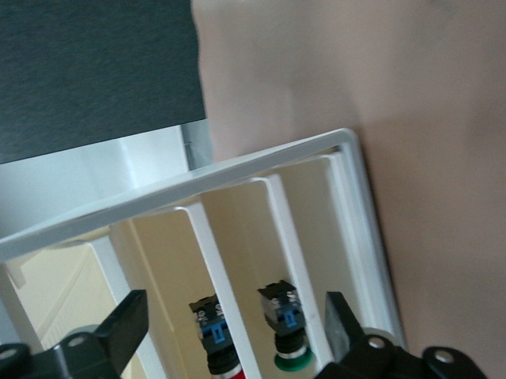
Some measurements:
How far is the green cap located at (289, 362) laterally from where the fingertips are (centimetres)? A rough figure will do.
Right: 4 cm
Along the direction of approach, how far does the green cap located at (289, 362) lie ahead of the tips (centimetres)? A rough figure will do.
12 cm
In this wrist-cam shot, should you move up or down to point straight at the green cap located at (289, 362)?
Down
